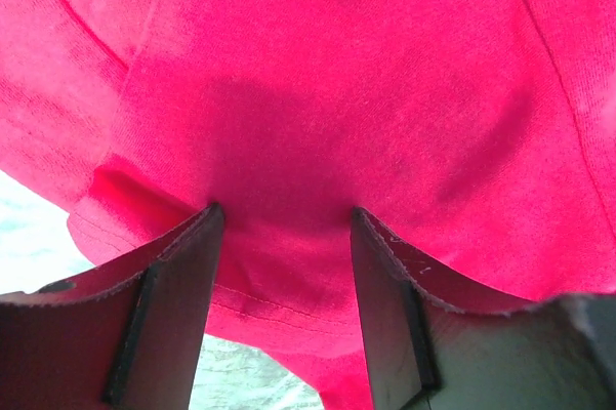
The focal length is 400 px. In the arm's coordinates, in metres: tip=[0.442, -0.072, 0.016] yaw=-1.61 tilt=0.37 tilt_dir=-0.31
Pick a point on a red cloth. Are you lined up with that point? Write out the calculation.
Red cloth: pixel (363, 72)
Spot straight below the gripper: (283, 214)
Offset right in the image ≈ 0.025 m
Offset up in the image ≈ 0.053 m
Image right, in the arm's axes = (cos(yaw), sin(yaw)) = (cos(-1.61), sin(-1.61)) = (-0.039, -0.999)
Image up, in the arm's axes = (-sin(yaw), cos(yaw)) = (0.999, -0.039)
Move = offset right × image right + offset up × image up = 0.025 × (-0.039, -0.999) + 0.053 × (0.999, -0.039) = (0.052, -0.027) m
New position = tip + move = (0.442, -0.072) + (0.052, -0.027) = (0.494, -0.099) m
Distance to move = √(0.052² + (-0.027)²) = 0.059 m
Lined up (within 0.02 m)? 0.059 ≥ 0.02, so no
